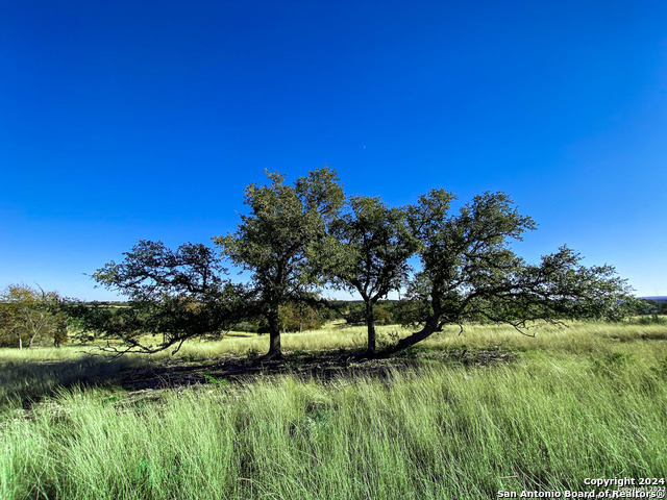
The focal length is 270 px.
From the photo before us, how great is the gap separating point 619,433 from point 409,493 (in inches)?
136

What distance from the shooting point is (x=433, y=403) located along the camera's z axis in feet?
16.6

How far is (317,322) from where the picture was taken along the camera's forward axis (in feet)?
180

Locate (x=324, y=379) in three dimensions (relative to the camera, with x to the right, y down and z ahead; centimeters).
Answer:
(-30, 440, 902)

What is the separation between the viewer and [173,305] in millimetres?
12320

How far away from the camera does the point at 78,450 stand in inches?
141

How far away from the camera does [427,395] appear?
17.7 feet

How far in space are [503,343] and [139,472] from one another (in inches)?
835

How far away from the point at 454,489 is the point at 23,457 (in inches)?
220

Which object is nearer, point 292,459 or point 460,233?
point 292,459

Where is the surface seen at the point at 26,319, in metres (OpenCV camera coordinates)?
(-36.69, 8.29, 31.78)

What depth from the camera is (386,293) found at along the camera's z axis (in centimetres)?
1419

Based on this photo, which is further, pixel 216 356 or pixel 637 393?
pixel 216 356

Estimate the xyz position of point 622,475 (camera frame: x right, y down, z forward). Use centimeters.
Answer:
(306, 239, 281)

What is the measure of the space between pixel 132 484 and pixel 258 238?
911cm

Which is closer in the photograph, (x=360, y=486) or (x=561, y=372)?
(x=360, y=486)

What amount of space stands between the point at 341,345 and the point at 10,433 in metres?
18.3

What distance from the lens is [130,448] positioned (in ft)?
12.2

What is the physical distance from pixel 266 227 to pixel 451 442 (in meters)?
10.3

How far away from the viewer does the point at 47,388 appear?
10180 mm

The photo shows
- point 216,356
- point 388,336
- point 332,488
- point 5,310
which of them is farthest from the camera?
point 5,310

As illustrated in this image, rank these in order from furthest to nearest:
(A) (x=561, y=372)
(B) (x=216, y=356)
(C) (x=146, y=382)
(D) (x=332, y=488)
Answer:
(B) (x=216, y=356) > (C) (x=146, y=382) > (A) (x=561, y=372) > (D) (x=332, y=488)

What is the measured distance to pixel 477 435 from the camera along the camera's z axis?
3695mm
